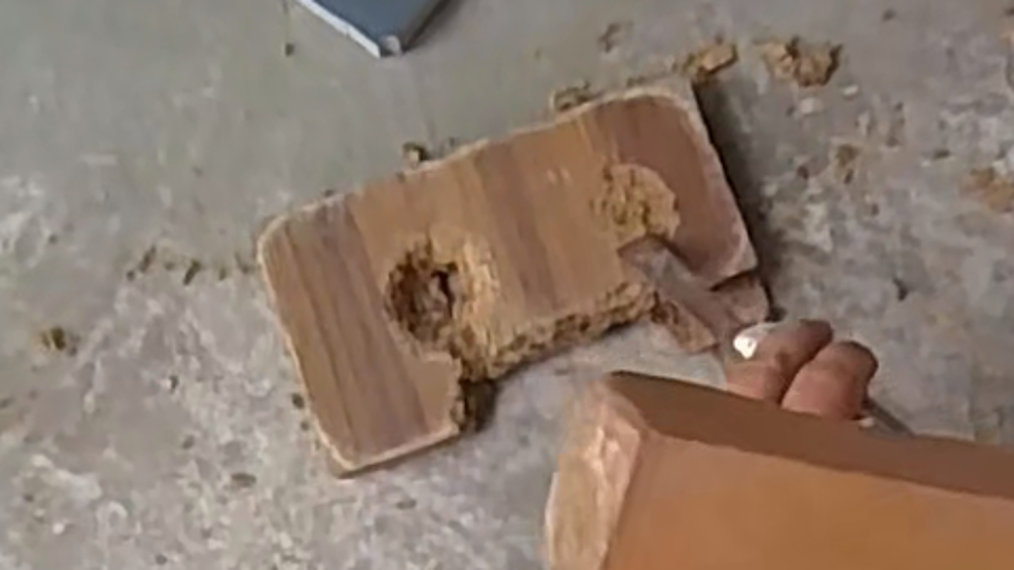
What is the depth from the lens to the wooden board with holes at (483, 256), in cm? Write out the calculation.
Opposite edges: (293, 355), (734, 191)
Physical size across the view ≈ 22.6 cm
Size in the image = sqrt((734 - 293)^2 + (355 - 191)^2) = 471 px
Focal length ≈ 1360 px
Depth = focal length * physical size / size in the image = 1360 * 22.6 / 471 = 65.3 cm
